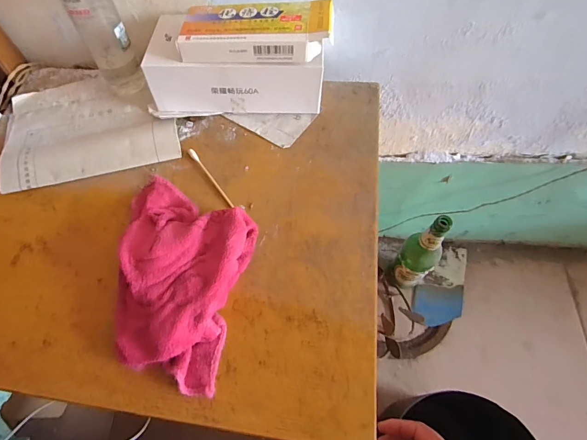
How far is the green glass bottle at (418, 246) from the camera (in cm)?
71.9
